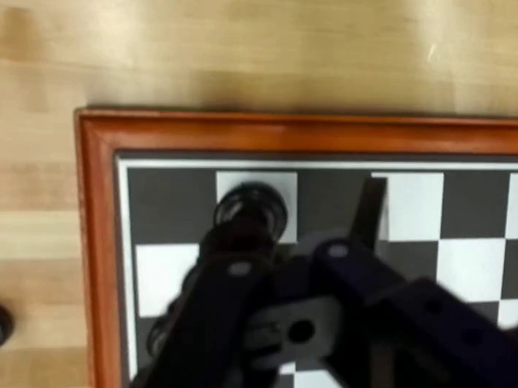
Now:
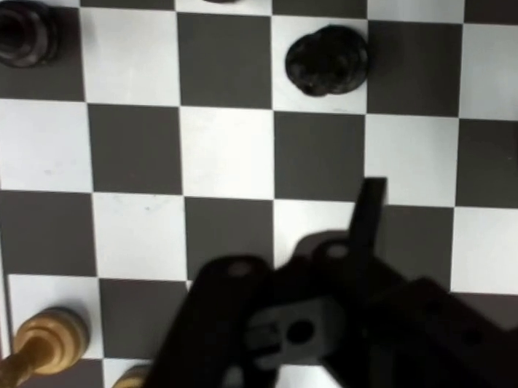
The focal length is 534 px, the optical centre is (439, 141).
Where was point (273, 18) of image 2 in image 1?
hidden
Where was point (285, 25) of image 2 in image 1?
hidden
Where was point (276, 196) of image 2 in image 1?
out of view
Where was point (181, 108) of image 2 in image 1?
[296, 376]
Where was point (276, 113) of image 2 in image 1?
hidden
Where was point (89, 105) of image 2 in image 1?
hidden
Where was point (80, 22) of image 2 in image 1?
hidden
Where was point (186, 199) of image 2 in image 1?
out of view
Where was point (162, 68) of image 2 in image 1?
hidden
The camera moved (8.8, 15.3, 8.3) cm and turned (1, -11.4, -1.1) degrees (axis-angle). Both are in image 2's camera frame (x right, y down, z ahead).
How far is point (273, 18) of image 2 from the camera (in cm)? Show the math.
Match in image 1: hidden, so can't triangulate
Estimated depth ≈ 22.3 cm
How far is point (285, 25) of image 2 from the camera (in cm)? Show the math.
Match in image 1: hidden, so can't triangulate
Estimated depth ≈ 22.3 cm
